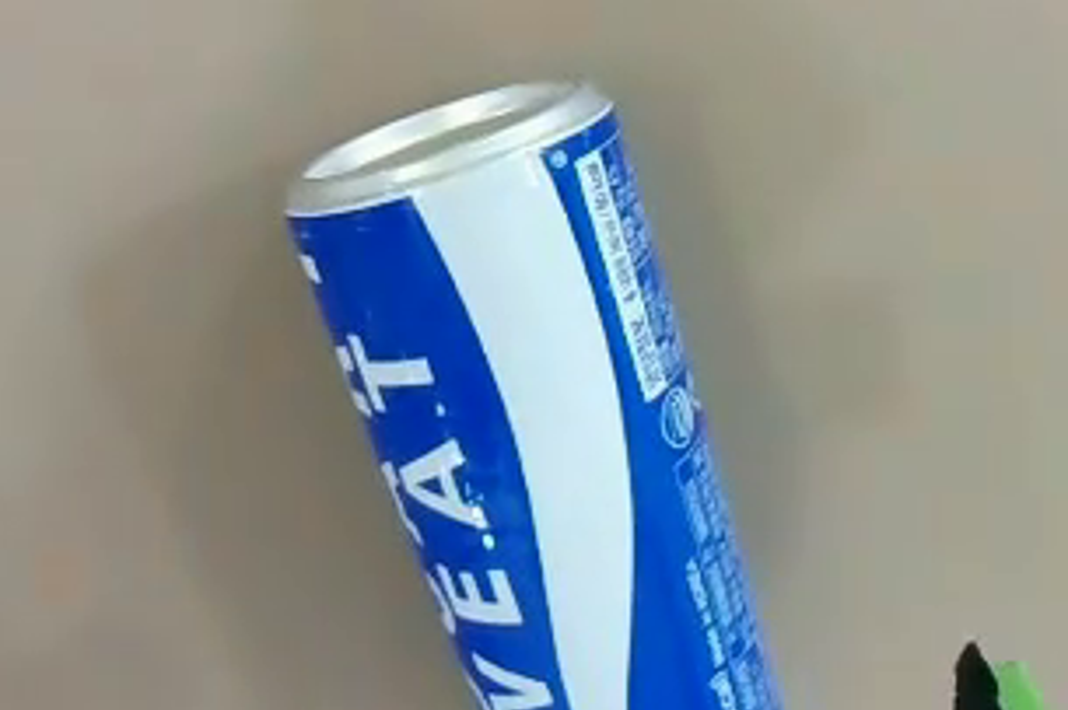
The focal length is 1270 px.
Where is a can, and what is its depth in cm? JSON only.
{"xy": [474, 239], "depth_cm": 16.5}
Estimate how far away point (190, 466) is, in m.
0.222
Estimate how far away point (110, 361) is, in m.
0.213
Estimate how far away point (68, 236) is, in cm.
20.5
